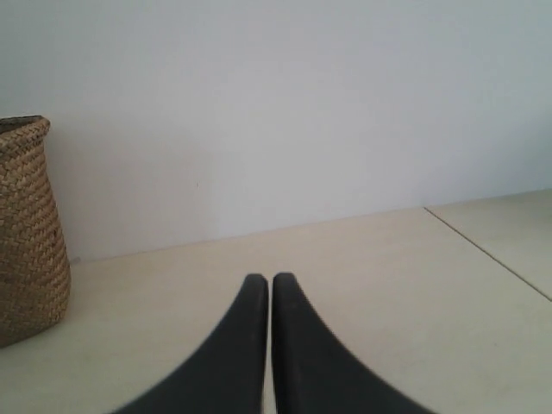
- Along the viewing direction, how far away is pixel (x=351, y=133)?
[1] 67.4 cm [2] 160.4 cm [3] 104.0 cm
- [1]
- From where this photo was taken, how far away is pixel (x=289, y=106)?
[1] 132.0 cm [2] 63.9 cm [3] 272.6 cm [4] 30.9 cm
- [2]
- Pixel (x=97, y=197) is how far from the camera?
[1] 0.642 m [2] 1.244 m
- [1]
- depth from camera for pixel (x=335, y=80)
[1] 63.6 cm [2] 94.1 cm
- [1]
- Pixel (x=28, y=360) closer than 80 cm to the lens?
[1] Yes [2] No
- [1]
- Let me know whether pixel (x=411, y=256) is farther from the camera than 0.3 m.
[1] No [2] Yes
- [2]
